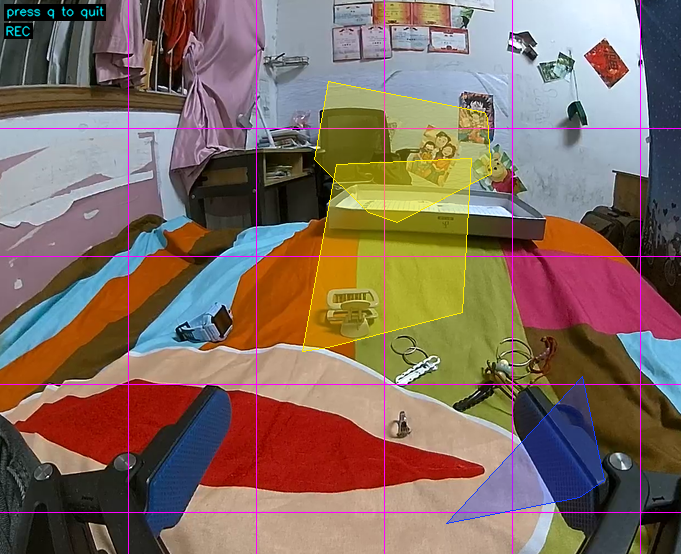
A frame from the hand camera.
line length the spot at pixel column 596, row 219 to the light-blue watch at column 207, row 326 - 65.5 inches
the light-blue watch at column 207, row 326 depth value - 16.2 inches
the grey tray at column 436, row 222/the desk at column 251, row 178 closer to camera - the grey tray
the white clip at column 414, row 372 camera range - 13.6 inches
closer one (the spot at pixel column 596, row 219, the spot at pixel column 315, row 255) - the spot at pixel column 315, row 255
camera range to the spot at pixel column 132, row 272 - 31.3 inches
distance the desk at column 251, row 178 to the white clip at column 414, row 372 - 44.7 inches
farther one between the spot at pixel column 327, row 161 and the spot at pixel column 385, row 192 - the spot at pixel column 327, row 161
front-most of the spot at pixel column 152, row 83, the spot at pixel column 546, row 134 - the spot at pixel column 152, row 83
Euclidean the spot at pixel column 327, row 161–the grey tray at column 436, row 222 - 64.7 inches
